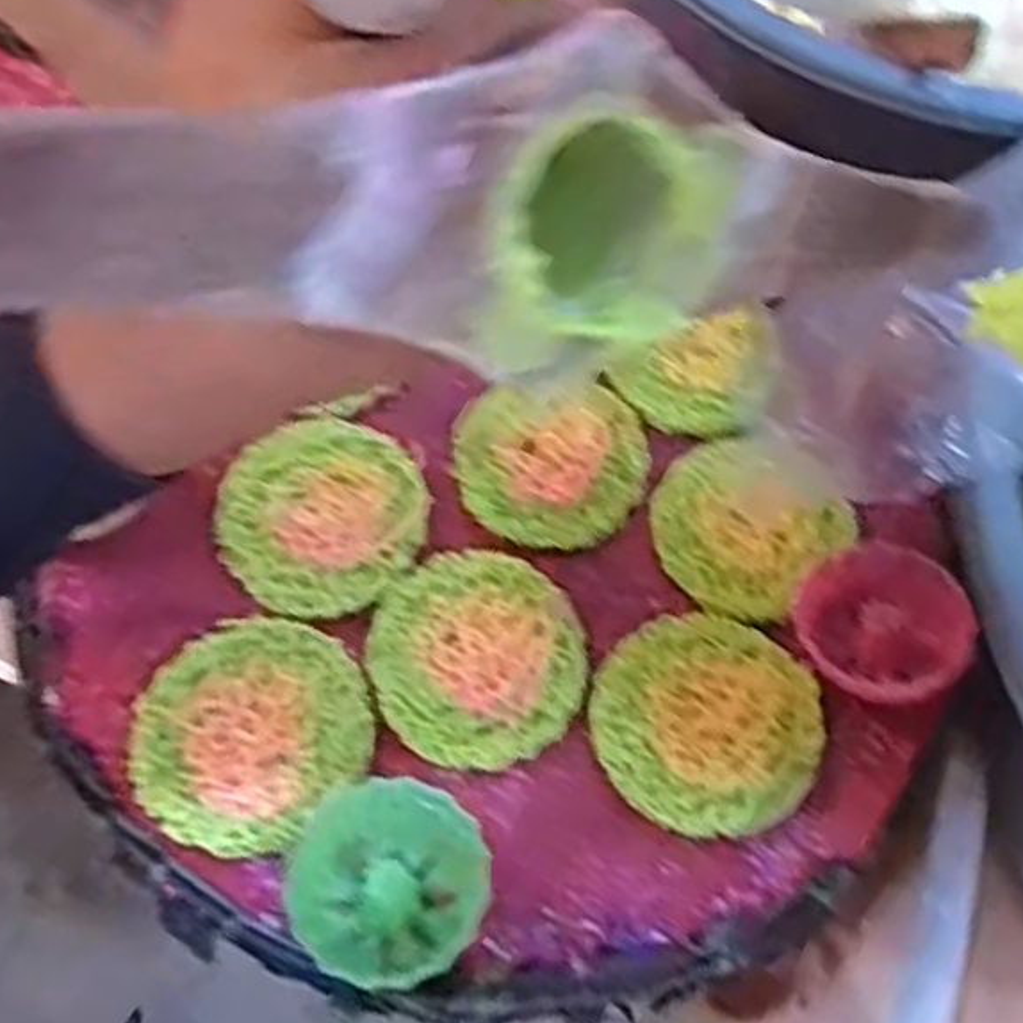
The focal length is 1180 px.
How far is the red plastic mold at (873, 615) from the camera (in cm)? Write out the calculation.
Edge pixels: (790, 625), (978, 625)
True span ≈ 7.1 cm
Span in the image = 978 − 790 = 188 px
Depth = focal length × true span / span in the image = 1180 × 7.1 / 188 = 44.6 cm
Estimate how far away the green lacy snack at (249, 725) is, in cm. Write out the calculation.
Edge pixels: (126, 739), (376, 739)
True span ≈ 8.8 cm
Span in the image = 376 − 126 = 250 px
Depth = focal length × true span / span in the image = 1180 × 8.8 / 250 = 41.5 cm
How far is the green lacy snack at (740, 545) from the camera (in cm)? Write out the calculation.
Edge pixels: (671, 464), (803, 584)
True span ≈ 7.3 cm
Span in the image = √((803 − 671)² + (584 − 464)²) = 178 px
Depth = focal length × true span / span in the image = 1180 × 7.3 / 178 = 48.4 cm
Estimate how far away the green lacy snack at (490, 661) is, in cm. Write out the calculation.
Edge pixels: (363, 661), (588, 661)
True span ≈ 8.5 cm
Span in the image = 588 − 363 = 225 px
Depth = focal length × true span / span in the image = 1180 × 8.5 / 225 = 44.6 cm
